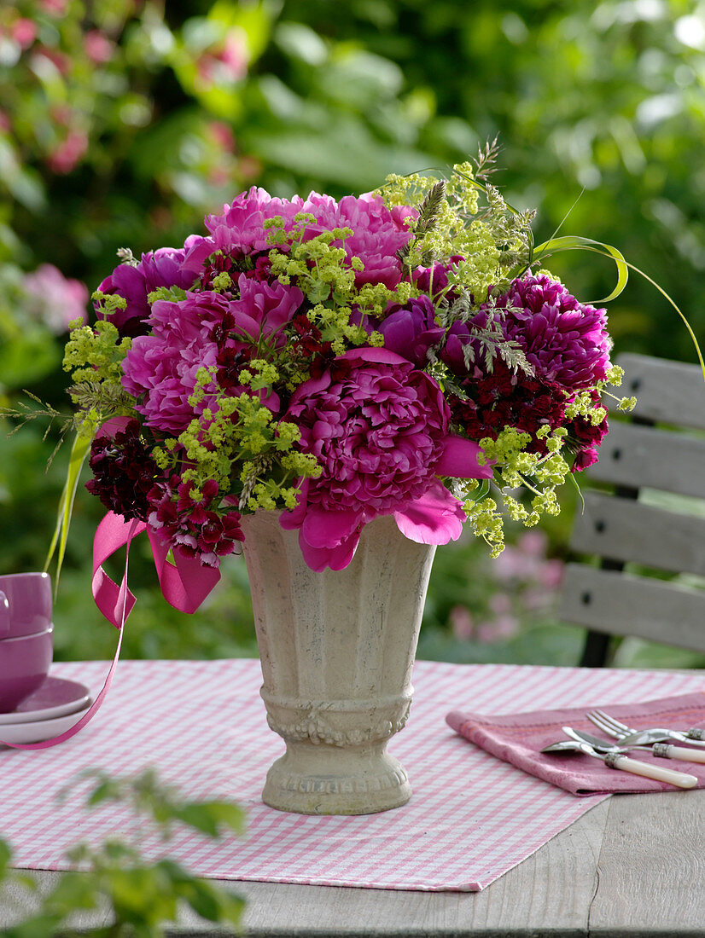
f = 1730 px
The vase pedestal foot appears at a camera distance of 1.39 m.
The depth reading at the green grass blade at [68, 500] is 1.45 m.
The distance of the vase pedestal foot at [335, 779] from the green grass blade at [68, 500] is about 0.32 m.
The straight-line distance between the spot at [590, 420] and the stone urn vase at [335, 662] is 0.28 m.
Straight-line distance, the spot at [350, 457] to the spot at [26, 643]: 0.44 m.
